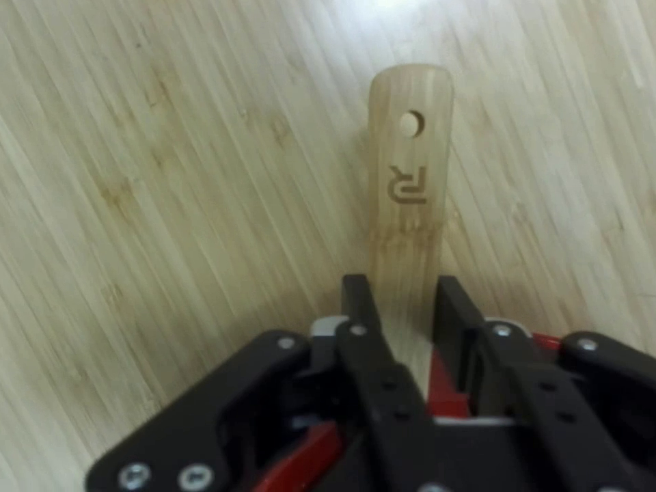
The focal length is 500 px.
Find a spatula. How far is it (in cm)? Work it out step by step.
Location: (407, 228)
Edge pixels: (369, 212), (446, 216)
Span in the image = sqrt((446 - 369)^2 + (216 - 212)^2) = 77 px
True span ≈ 2.3 cm
Depth = focal length * true span / span in the image = 500 * 2.3 / 77 = 14.9 cm
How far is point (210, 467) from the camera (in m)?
0.084
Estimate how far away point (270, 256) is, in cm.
20.9
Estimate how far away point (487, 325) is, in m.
0.130
